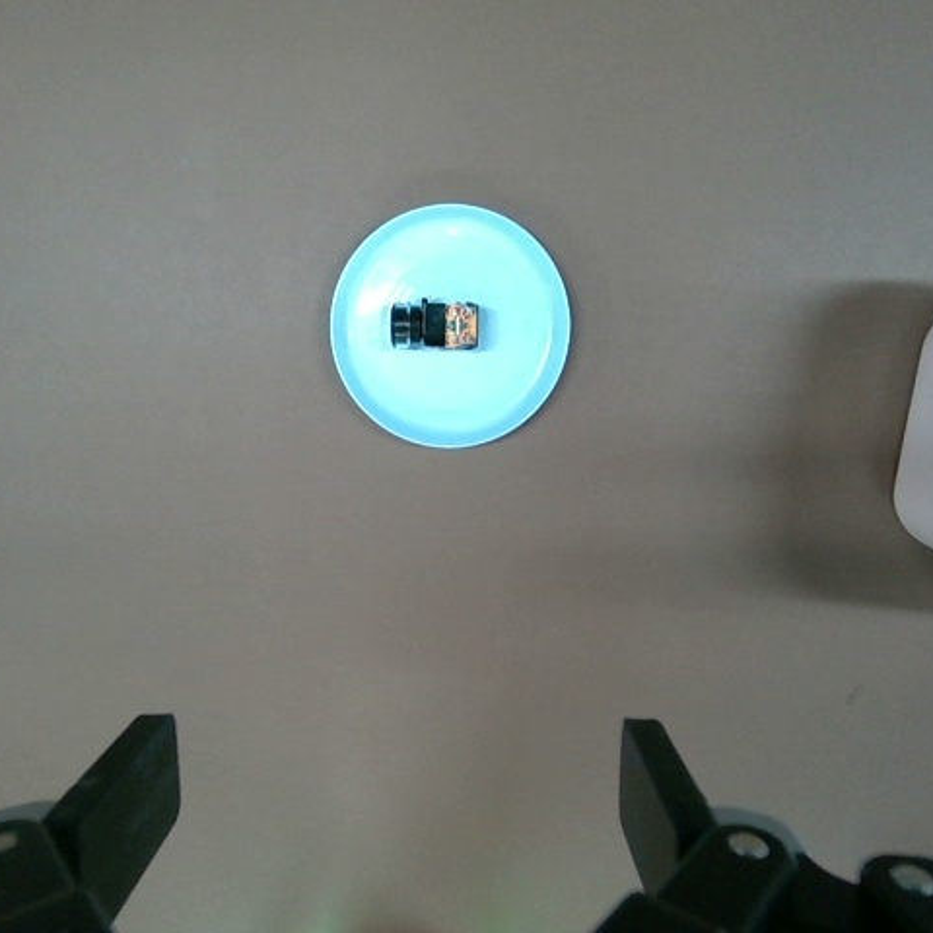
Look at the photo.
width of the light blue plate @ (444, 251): 184 mm
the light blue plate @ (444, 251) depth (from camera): 584 mm
